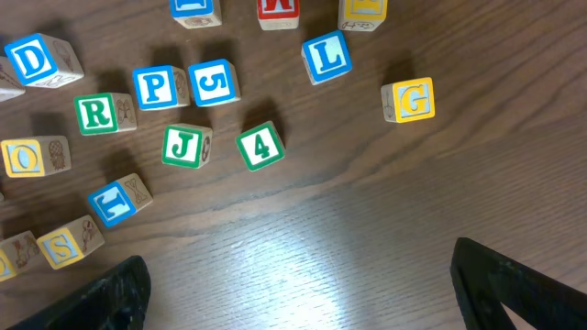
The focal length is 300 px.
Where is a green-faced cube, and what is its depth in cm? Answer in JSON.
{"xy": [105, 110], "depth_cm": 22.4}
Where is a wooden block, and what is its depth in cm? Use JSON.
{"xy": [38, 157], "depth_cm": 23.1}
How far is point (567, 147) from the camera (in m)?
0.260
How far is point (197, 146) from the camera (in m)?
0.229
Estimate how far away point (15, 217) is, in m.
0.271
